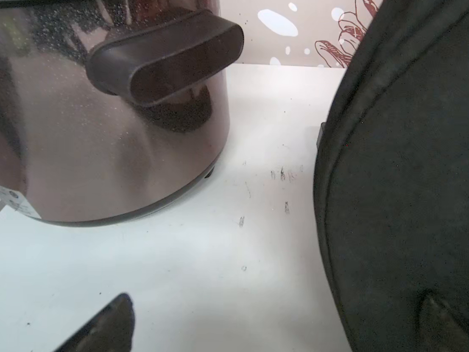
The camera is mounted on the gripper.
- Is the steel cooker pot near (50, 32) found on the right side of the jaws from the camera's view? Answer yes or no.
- No
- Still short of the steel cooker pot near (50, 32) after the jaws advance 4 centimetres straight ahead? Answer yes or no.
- Yes
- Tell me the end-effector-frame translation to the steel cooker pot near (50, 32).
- 9.6 centimetres to the left, 7.2 centimetres up and 6.6 centimetres forward
